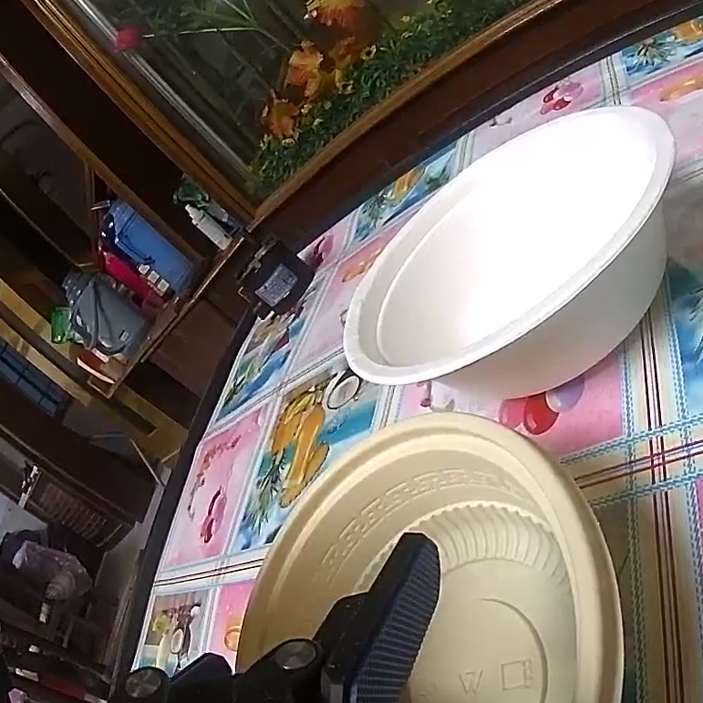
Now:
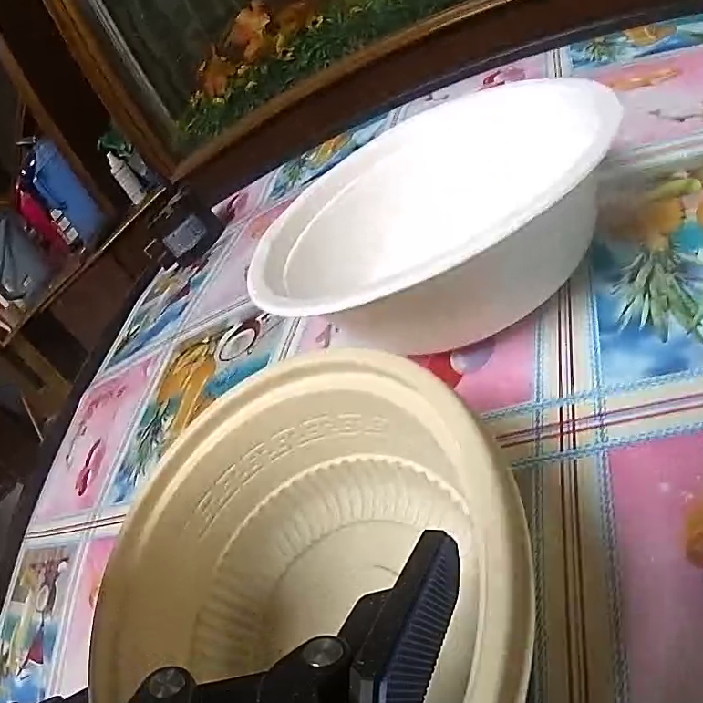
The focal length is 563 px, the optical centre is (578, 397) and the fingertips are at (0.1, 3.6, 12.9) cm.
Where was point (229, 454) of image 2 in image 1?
[347, 511]
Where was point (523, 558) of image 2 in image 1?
[609, 587]
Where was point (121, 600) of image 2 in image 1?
[260, 647]
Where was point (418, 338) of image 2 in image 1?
[512, 384]
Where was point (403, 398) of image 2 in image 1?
[494, 454]
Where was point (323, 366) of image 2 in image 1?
[421, 430]
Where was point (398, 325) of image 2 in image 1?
[492, 375]
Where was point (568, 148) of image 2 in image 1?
[628, 188]
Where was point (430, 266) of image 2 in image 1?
[516, 327]
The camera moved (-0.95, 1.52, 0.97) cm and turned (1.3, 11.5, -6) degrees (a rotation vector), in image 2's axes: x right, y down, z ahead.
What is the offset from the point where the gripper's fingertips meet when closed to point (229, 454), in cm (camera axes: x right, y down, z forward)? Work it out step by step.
In image 1: (347, 511)
Lens distortion: large, but it has little effect on this depth
Corrected for the turn = (347, 511) rotated by (-1.3, -11.5, 6) degrees = (186, 504)
Parallax in y = 504 - 454 = 50 px
Pixels from centre = 504 - 397 = 107 px
Depth = (focal length * move down - pixels from centre * move ahead) / parallax = (563 * 1.52 - 107 * 0.97) / 50 = (855.76 - 103.79) / 50 = 751.97 / 50 = 15.0 cm
Right of the camera: about -10.9 cm
Down from the camera: about 1.8 cm
From the fingertips = (right, down, depth) - fingertips = (-10.9, 1.8, 15.0) - (0.1, 3.6, 12.9) = (-11.0, -1.8, 2.1) cm
Is that point where the fingertips would close? no
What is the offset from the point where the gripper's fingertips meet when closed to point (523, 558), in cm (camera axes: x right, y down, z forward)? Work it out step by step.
In image 1: (609, 587)
Lens distortion: too large to triangulate
Depth by eye: about 9.7 cm
Right of the camera = (x - centre x) * depth / focal length = (523 - 578) * 9.7 / 563 = -0.9 cm
Down from the camera = (y - centre y) * depth / focal length = (558 - 397) * 9.7 / 563 = 2.8 cm
From the fingertips = (right, down, depth) - fingertips = (-0.9, 2.8, 9.7) - (0.1, 3.6, 12.9) = (-1.0, -0.8, -3.2) cm
Is that point where the fingertips would close? maybe
